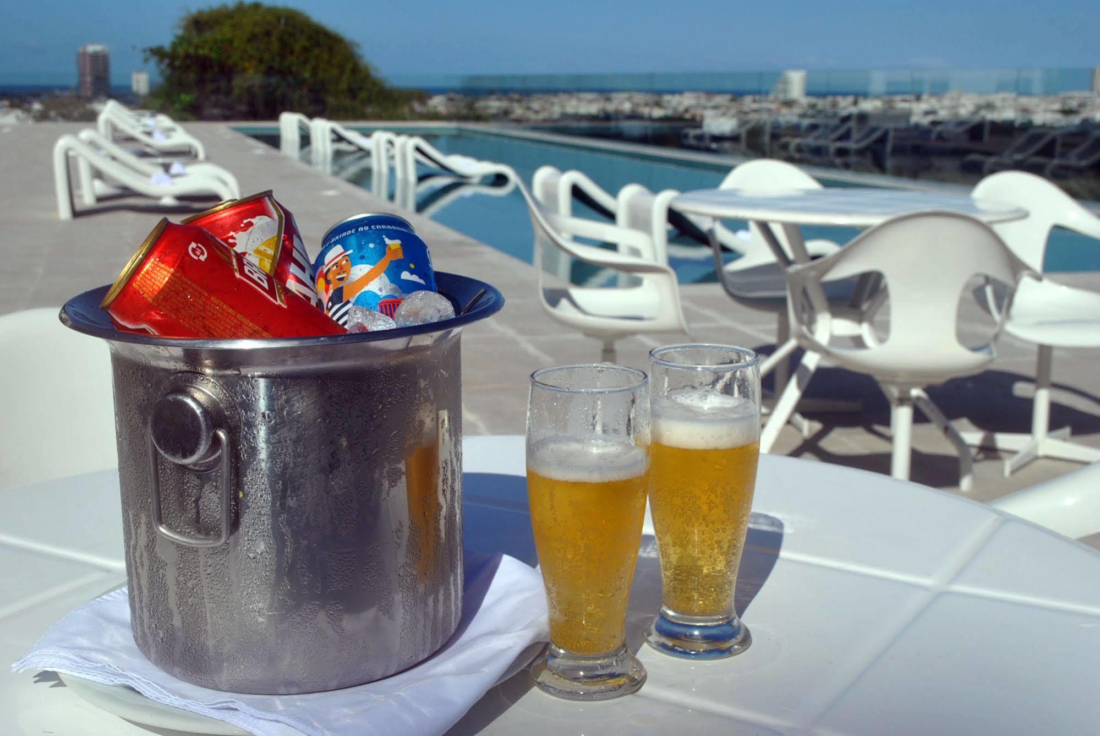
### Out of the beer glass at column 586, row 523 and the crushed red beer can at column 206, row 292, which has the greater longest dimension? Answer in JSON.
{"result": "beer glass"}

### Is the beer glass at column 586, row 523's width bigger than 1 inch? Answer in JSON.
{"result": true}

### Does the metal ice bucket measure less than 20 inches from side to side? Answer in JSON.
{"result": true}

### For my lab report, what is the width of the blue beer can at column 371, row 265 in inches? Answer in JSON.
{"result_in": 2.6}

